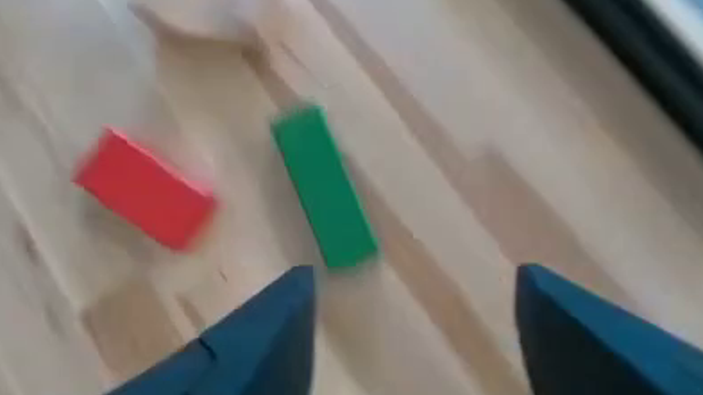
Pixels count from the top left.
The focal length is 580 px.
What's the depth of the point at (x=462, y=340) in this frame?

Depth: 25.8 centimeters.

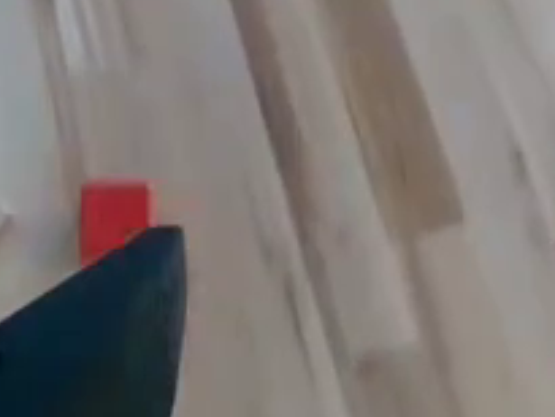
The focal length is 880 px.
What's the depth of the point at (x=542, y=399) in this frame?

Depth: 42.4 centimeters.

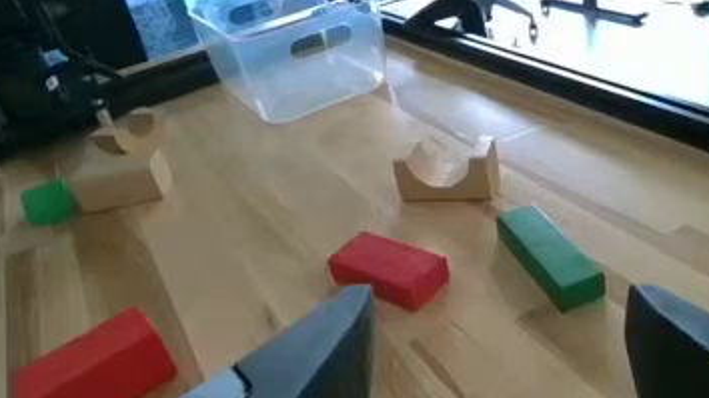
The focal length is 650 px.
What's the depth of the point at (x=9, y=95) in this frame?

Depth: 66.1 centimeters.

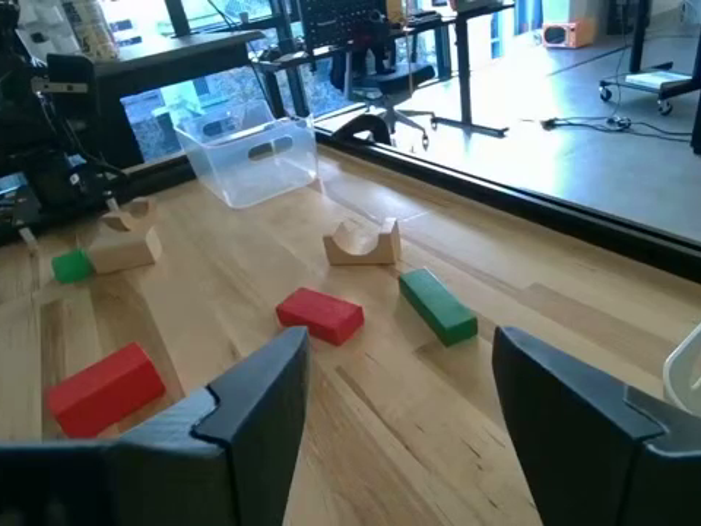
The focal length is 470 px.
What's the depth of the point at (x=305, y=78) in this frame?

Depth: 360.9 centimeters.

